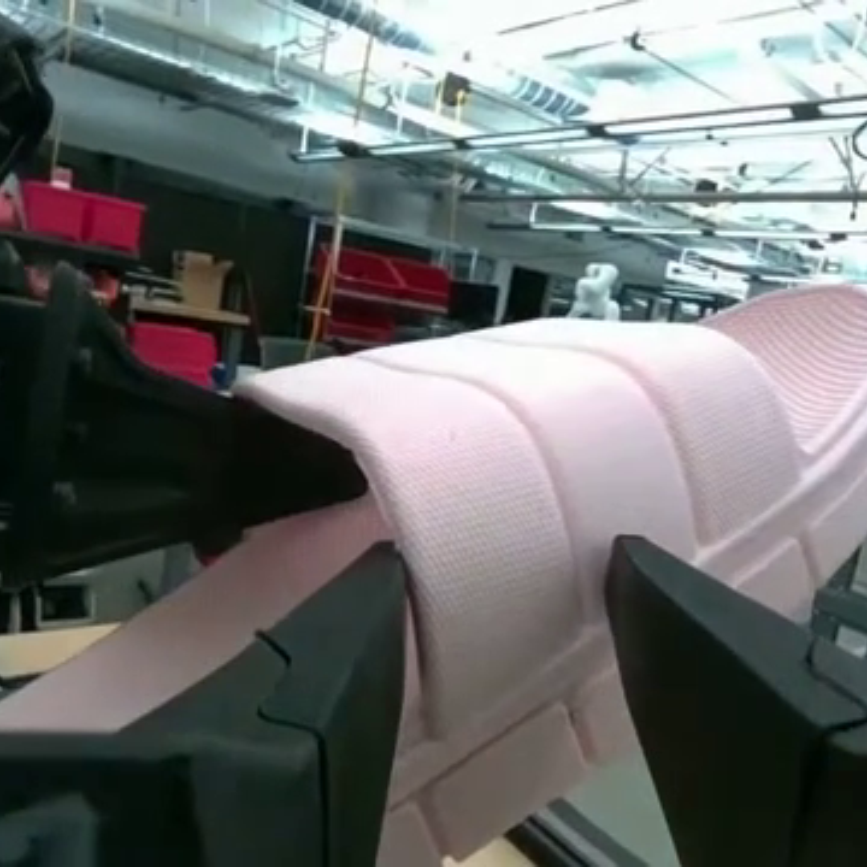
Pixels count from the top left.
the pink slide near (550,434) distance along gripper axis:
0.013 metres
